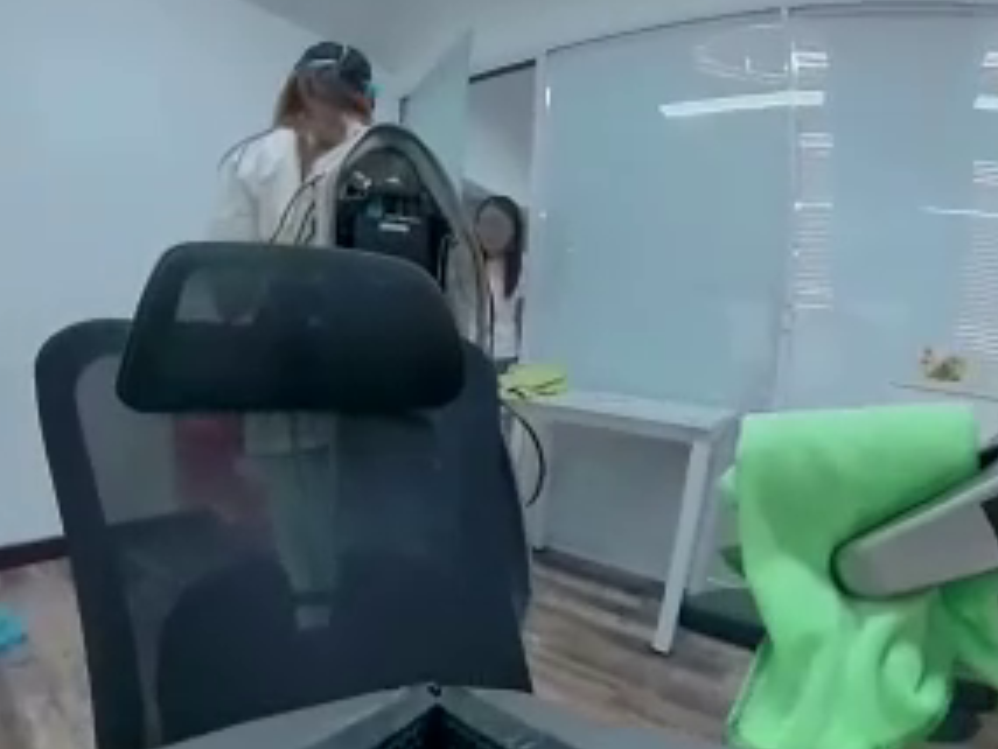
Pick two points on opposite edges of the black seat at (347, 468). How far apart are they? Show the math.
True size ≈ 47.7 cm
Opposite edges: (64, 518), (502, 441)
Apparent size = √((502 - 64)² + (518 - 441)²) = 445 px
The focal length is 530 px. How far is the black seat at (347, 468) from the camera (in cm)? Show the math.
Depth = focal length × true size / apparent size = 530 × 47.7 / 445 = 56.8 cm
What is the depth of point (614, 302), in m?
2.160
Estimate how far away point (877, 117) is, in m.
1.375
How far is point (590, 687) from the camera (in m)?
1.423
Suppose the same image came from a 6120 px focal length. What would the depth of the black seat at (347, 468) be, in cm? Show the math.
Depth = focal length × true size / apparent size = 6120 × 47.7 / 445 = 656.0 cm
